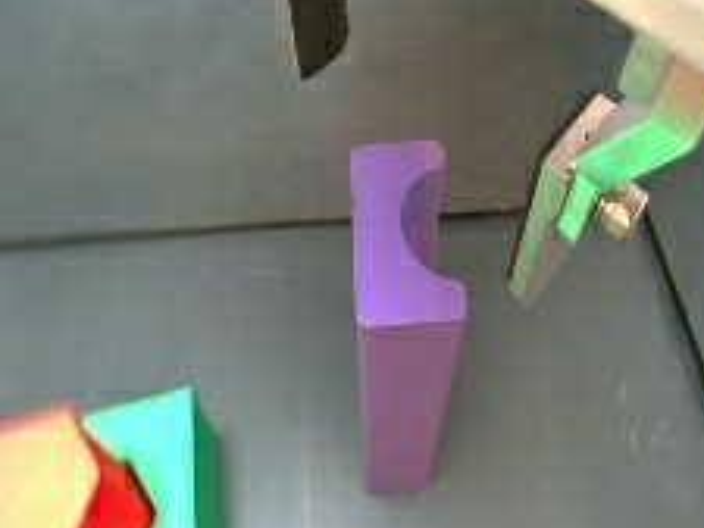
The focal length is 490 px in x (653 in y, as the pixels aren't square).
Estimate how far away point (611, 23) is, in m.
0.338
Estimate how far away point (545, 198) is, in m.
0.114
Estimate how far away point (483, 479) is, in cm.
27.8
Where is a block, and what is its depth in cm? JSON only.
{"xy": [411, 320], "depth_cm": 15.3}
